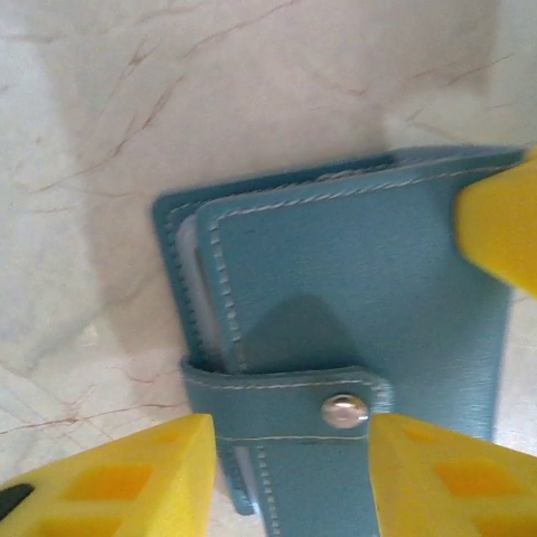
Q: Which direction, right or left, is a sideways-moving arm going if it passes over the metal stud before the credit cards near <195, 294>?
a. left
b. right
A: a
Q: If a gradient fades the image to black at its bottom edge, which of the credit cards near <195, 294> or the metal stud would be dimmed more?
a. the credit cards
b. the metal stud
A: b
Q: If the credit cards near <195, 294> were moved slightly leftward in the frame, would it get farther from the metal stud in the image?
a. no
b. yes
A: b
